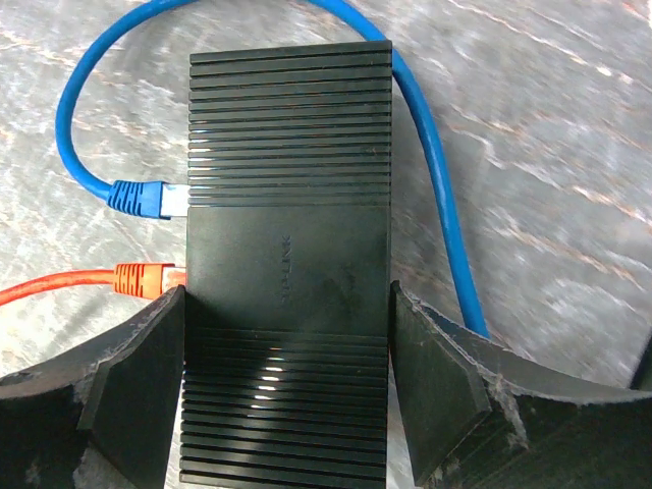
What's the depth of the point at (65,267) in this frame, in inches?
8.3in
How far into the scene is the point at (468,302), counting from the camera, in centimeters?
15.6cm
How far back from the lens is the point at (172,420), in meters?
0.115m
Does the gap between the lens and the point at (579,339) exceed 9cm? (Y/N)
Y
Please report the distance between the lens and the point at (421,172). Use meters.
0.172m
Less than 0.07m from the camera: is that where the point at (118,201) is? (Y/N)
N
